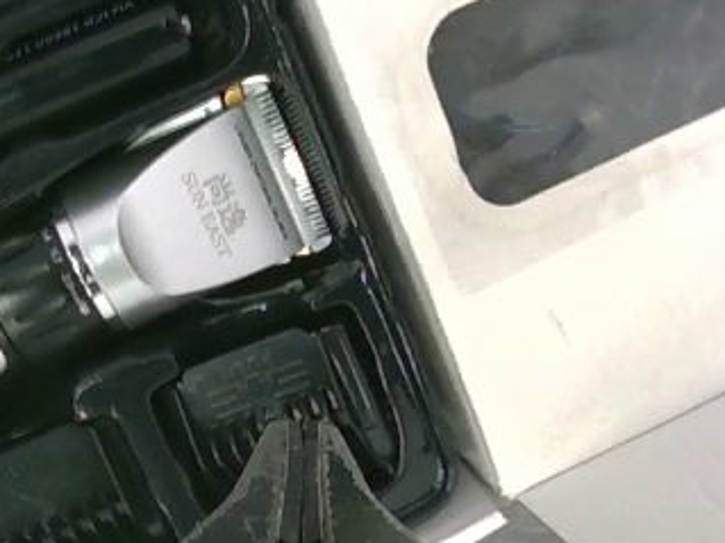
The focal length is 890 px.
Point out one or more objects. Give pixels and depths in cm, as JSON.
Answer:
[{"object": "black-and-silver clipper", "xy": [128, 251], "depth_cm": 19.5}, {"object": "black comb attachment", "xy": [246, 398], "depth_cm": 21.2}]

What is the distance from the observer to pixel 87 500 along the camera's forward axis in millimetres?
207

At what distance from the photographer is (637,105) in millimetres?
206

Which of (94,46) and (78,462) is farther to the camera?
(78,462)

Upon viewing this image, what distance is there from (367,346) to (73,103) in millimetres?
87

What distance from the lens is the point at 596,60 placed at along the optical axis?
0.20 metres

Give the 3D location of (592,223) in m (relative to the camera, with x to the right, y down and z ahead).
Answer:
(0.053, -0.011, 0.211)

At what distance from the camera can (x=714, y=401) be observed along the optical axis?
23.2cm

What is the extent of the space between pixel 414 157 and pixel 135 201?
62 millimetres

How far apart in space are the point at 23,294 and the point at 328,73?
0.08 m

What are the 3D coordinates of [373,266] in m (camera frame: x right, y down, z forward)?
(0.002, -0.001, 0.209)

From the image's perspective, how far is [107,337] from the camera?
0.660ft

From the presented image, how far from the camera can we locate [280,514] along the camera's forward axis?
0.10 metres

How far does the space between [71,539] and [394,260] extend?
10.2 cm

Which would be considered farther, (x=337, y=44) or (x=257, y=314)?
(x=257, y=314)

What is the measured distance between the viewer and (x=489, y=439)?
0.717 ft

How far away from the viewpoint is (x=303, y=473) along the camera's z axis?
0.382 ft

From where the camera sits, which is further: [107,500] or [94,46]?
[107,500]
